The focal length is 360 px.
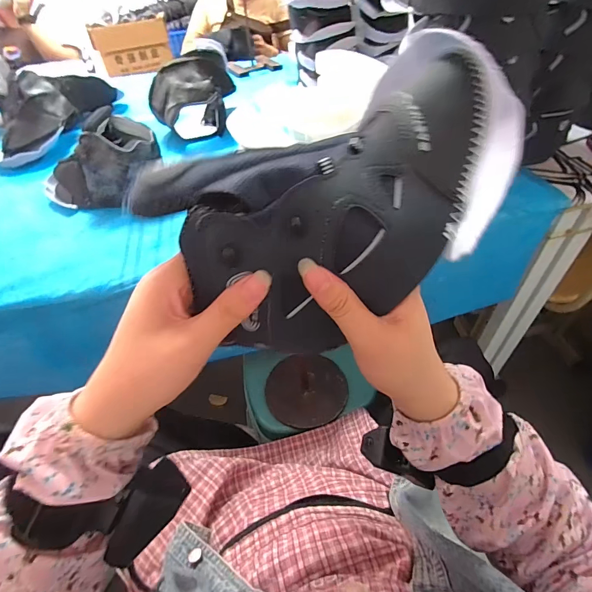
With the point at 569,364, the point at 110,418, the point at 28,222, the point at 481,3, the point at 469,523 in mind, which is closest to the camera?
the point at 110,418

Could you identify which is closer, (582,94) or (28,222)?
(582,94)

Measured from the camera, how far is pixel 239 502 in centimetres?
48.8

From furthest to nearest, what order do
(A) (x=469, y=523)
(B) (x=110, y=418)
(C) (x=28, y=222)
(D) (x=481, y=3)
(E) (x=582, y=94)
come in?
(C) (x=28, y=222) > (E) (x=582, y=94) > (D) (x=481, y=3) > (A) (x=469, y=523) > (B) (x=110, y=418)

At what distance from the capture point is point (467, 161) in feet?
0.698

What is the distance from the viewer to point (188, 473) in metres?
0.516

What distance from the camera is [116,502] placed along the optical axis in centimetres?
22.1

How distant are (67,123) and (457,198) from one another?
1024 millimetres

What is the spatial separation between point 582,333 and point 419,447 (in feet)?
3.920

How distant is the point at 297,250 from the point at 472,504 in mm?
238

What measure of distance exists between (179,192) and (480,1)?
0.514m

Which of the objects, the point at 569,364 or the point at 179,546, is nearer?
the point at 179,546

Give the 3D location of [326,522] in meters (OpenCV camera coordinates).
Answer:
(0.032, 0.240, 0.378)

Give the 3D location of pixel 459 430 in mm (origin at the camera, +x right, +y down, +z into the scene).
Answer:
(106, 87, 231)

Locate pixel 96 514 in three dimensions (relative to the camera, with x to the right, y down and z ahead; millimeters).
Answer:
(-120, 131, 214)

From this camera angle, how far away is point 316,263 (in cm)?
20.8

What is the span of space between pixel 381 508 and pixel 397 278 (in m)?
0.343

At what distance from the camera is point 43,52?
1.547m

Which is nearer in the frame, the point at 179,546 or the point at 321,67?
the point at 179,546

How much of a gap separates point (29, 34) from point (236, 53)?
34.46 inches

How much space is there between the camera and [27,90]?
856mm

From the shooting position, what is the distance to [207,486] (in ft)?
1.660

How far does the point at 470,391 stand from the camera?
242 mm
